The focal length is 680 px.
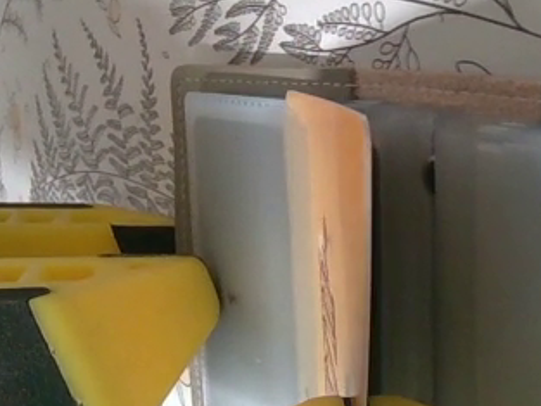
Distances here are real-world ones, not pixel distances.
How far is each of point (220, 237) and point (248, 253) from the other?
0.011 m

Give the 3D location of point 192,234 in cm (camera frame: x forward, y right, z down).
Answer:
(15.9, -1.7, 0.7)

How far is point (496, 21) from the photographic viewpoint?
9.3cm

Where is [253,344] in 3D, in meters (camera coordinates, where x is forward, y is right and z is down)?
(0.146, -0.003, 0.030)

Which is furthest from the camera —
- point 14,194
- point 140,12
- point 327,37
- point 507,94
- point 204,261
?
point 14,194

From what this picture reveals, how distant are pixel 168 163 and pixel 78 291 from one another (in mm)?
71

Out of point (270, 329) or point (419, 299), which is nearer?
point (419, 299)

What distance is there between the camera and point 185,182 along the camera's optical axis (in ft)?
0.516

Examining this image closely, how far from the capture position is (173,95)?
16.6cm

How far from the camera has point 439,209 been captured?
101 millimetres

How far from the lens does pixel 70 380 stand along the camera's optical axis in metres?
0.123

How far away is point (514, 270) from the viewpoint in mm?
90

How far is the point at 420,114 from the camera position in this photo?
0.335 feet

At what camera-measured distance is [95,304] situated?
0.126m

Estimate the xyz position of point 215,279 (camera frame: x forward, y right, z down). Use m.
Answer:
(0.155, -0.012, 0.017)

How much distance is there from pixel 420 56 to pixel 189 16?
7.8 cm

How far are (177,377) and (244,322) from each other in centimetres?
1.8

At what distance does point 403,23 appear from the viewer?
10.8cm

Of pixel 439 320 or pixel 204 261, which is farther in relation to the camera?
pixel 204 261

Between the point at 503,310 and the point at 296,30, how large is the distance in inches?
2.70

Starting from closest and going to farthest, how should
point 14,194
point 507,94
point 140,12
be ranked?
point 507,94
point 140,12
point 14,194

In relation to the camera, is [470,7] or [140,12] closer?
[470,7]

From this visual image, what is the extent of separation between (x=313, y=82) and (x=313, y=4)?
0.015 meters
